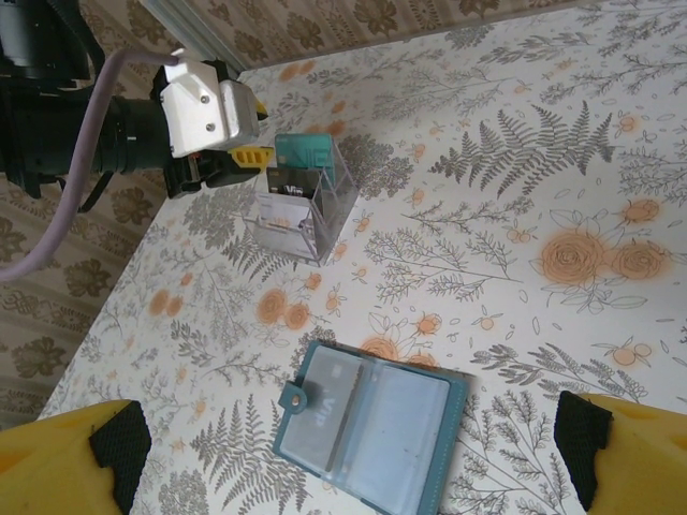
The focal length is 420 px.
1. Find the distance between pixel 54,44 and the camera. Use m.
0.273 m
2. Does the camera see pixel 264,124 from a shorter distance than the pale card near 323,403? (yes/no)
no
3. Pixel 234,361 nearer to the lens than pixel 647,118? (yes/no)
no
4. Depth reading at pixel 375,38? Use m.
0.608 m
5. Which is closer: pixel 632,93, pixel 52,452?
pixel 52,452
